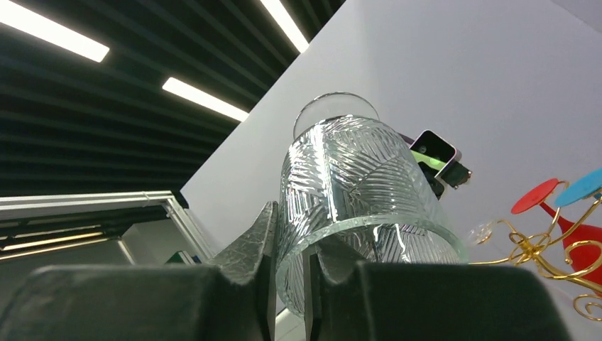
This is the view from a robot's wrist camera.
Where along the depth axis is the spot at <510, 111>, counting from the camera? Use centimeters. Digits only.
67.2

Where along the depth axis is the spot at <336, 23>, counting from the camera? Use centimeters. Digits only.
80.8

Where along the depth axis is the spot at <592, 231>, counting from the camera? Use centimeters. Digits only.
41.9

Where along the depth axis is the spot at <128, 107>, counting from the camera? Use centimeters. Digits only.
243.6

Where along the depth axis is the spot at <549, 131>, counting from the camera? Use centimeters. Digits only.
64.7

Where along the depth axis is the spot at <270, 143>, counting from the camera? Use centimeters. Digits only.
86.3

